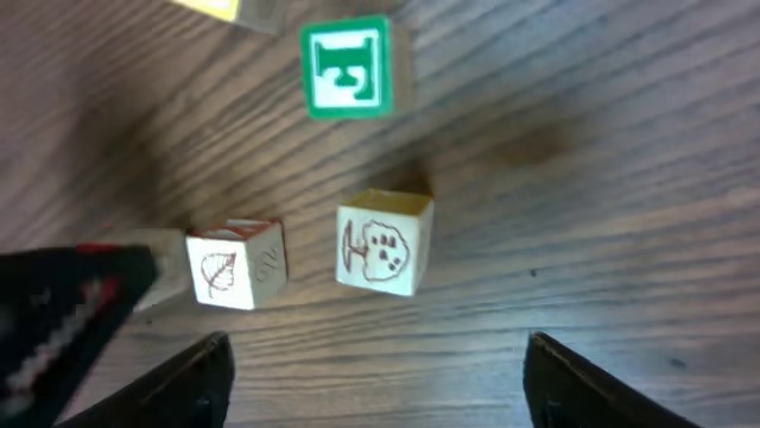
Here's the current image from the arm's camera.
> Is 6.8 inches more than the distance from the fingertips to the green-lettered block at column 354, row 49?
Yes.
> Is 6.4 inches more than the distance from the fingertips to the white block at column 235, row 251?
Yes.
